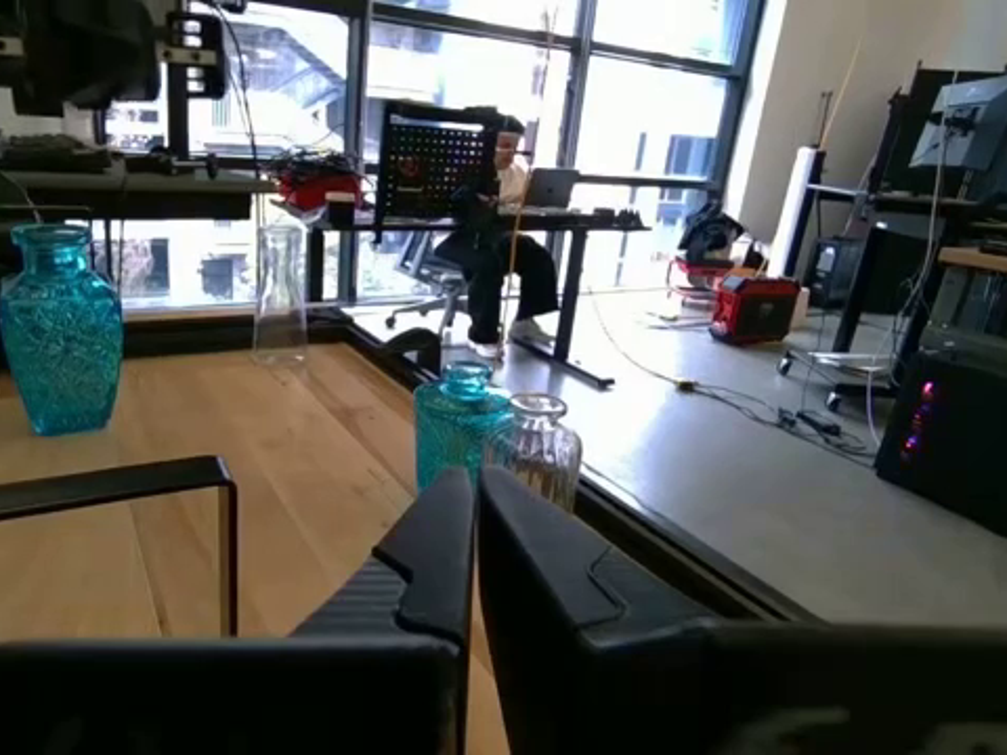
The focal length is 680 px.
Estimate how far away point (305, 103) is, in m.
3.882
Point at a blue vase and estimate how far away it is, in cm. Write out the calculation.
Location: (57, 303)
Opposite edges: (49, 224), (74, 430)
Size in the image = sqrt((74 - 49)^2 + (430 - 224)^2) = 208 px
Actual size ≈ 13.0 cm
Distance from the camera = focal length * actual size / size in the image = 680 * 13.0 / 208 = 42.5 cm
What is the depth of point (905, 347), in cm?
311.3
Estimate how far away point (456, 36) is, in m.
4.329
